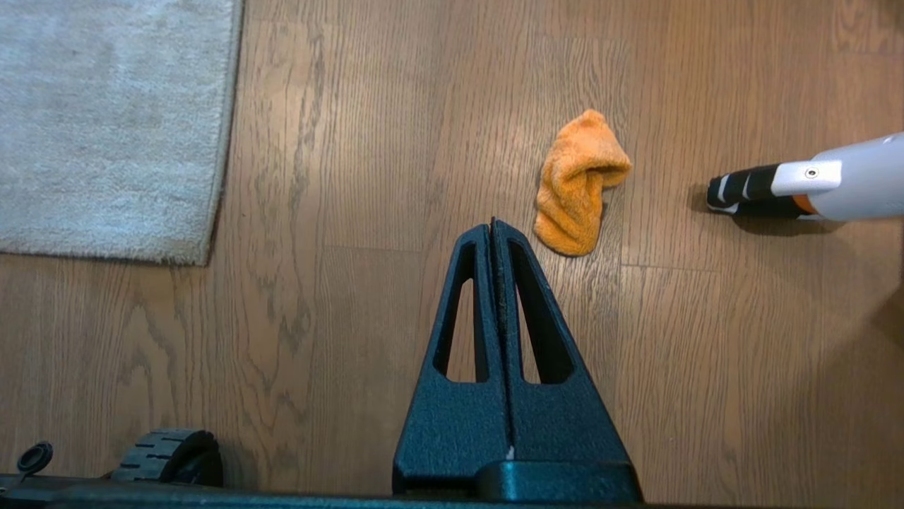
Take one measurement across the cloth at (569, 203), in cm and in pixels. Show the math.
True span ≈ 16.2 cm
Endpoints: (549, 247), (606, 123)
Span in pixels = sqrt((606 - 549)^2 + (247 - 123)^2) = 136 px
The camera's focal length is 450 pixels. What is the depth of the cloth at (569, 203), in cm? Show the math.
Distance from the camera = focal length * true span / span in pixels = 450 * 16.2 / 136 = 53.6 cm
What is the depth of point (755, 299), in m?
0.556
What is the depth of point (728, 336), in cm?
55.3
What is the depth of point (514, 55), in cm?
59.0
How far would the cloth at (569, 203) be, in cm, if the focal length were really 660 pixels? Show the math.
Distance from the camera = focal length * true span / span in pixels = 660 * 16.2 / 136 = 78.6 cm
